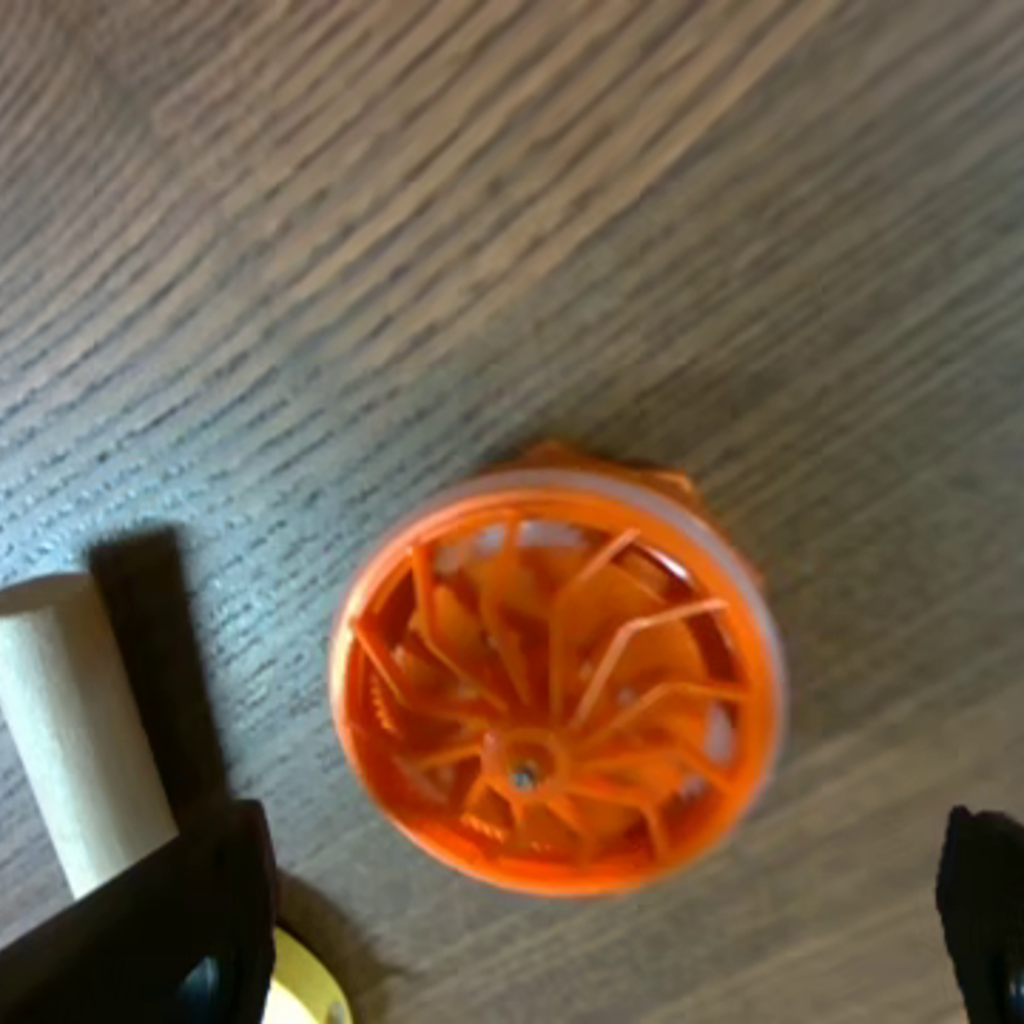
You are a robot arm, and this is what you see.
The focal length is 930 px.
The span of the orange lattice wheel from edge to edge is 5 centimeters.
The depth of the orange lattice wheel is 10 centimeters.
